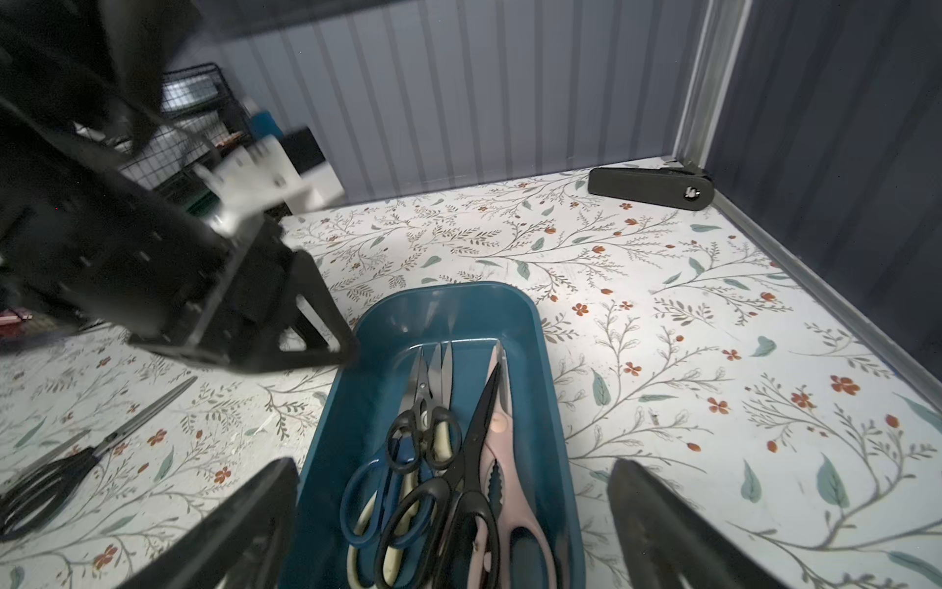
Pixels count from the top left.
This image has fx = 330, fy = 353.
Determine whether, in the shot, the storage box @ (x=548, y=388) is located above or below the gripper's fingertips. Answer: above
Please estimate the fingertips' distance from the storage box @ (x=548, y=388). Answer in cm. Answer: ~14.3 cm
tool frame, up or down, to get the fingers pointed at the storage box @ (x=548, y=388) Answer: down
